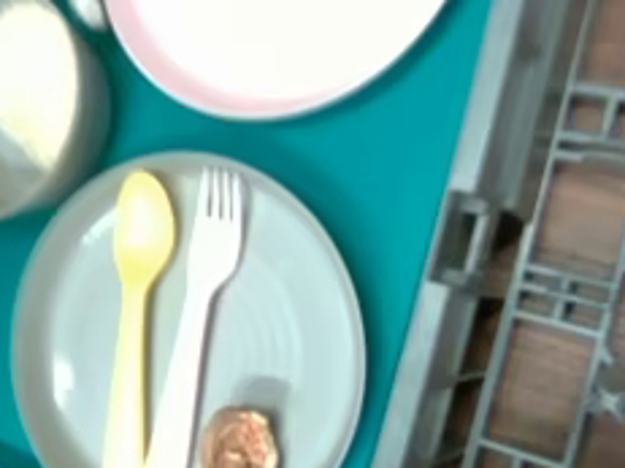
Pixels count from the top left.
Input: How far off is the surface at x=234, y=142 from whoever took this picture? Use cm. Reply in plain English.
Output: The distance between the lens and the surface at x=234, y=142 is 41.9 cm.
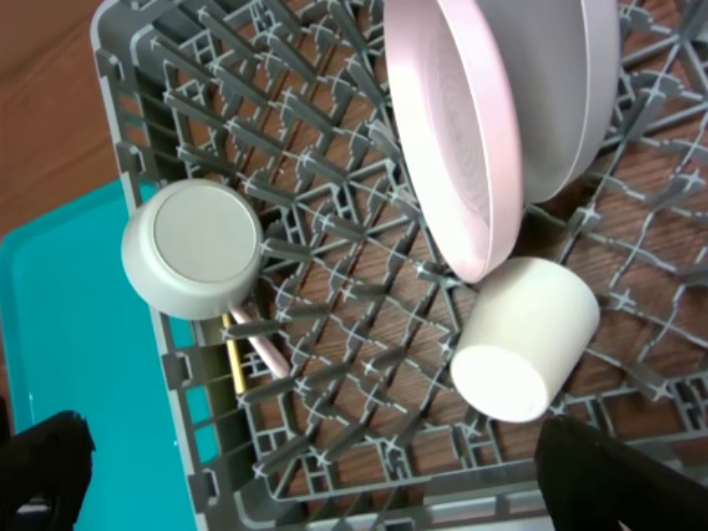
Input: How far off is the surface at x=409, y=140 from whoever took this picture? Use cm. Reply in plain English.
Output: The distance between the lens and the surface at x=409, y=140 is 37.1 cm.
